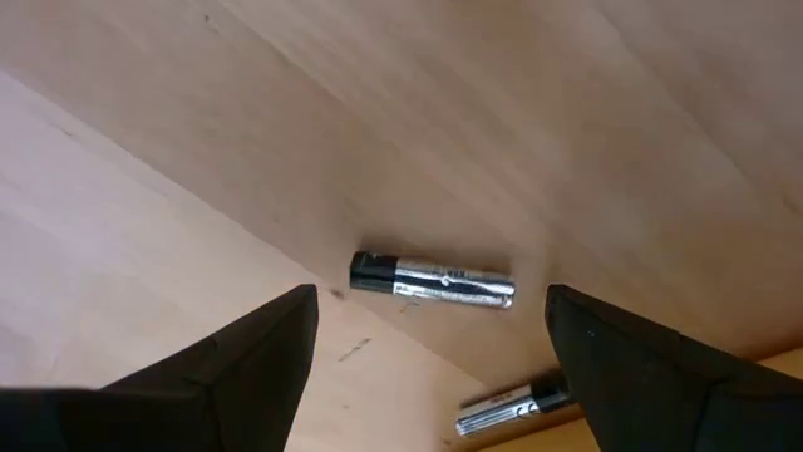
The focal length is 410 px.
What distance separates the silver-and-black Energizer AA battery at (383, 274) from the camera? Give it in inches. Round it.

around 4in

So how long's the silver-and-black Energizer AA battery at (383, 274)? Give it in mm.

around 45mm

